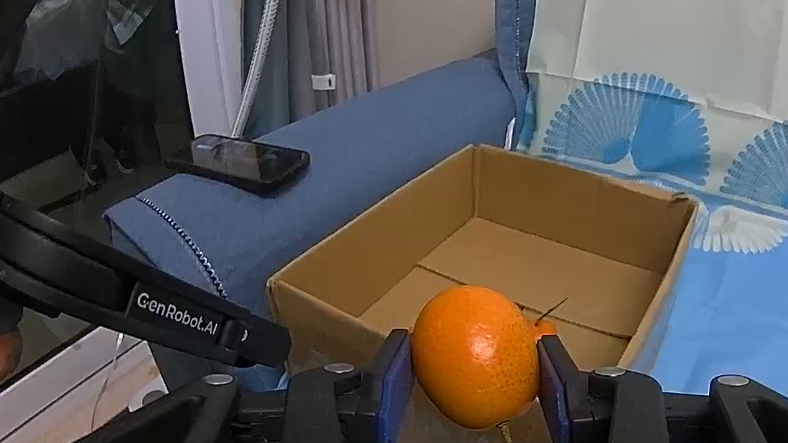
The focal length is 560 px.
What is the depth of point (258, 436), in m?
0.089
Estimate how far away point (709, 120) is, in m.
0.772
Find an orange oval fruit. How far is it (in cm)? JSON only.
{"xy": [474, 359], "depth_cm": 12.5}
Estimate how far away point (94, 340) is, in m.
1.010
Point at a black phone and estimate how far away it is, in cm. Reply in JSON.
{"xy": [255, 167], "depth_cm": 52.0}
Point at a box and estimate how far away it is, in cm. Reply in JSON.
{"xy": [541, 231], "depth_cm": 67.7}
